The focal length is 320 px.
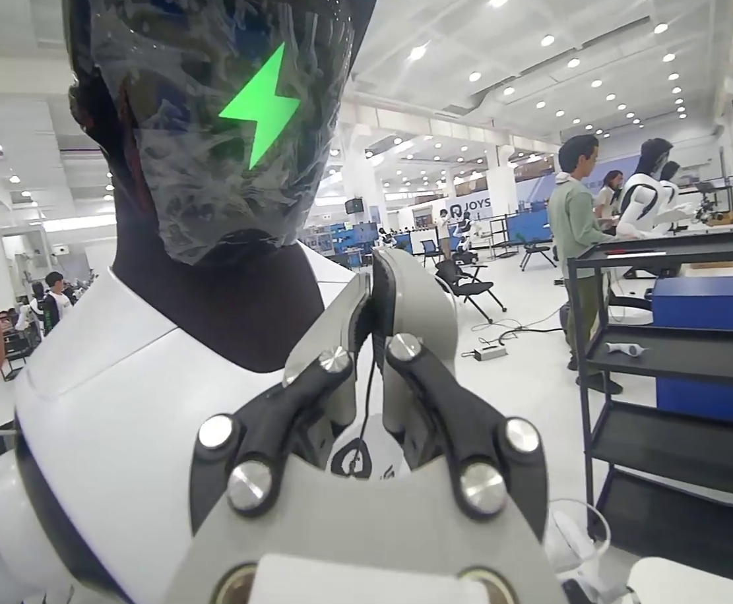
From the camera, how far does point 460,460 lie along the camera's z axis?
65 mm

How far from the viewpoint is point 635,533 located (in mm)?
1175

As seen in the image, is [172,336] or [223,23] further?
[172,336]

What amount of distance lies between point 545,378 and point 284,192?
9.518 ft

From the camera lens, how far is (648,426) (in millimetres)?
1202

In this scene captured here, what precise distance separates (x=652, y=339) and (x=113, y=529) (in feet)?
5.065

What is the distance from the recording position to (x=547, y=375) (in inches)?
102.49

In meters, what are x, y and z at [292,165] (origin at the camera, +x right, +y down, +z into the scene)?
(-0.042, -0.081, 0.178)

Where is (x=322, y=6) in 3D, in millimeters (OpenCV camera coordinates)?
(-20, -141, 131)

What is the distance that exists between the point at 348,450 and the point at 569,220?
2.376m

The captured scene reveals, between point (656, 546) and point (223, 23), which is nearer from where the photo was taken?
point (223, 23)

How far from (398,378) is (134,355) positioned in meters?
0.188

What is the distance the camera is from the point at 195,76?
12.5 cm

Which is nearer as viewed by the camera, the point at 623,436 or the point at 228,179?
the point at 228,179

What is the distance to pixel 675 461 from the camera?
3.336 feet

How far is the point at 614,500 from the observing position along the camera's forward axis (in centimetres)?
132.3

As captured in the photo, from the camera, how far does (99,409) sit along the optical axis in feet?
0.589
